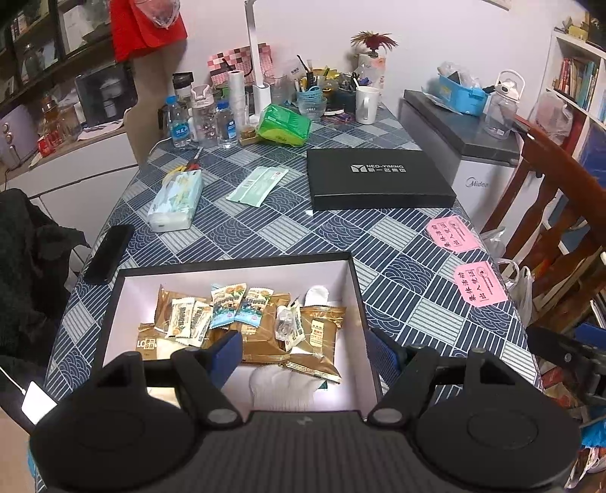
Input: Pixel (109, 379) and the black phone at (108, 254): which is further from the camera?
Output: The black phone at (108, 254)
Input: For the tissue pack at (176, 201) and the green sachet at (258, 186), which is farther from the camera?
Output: The green sachet
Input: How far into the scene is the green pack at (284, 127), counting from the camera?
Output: 69.4 cm
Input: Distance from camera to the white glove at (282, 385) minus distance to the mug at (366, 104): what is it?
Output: -46.8 cm
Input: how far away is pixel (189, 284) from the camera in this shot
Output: 35.9 cm
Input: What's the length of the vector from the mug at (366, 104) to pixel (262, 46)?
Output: 48.1 cm
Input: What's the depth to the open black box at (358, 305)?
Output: 30.8 cm
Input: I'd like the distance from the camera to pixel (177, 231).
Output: 54.3 cm
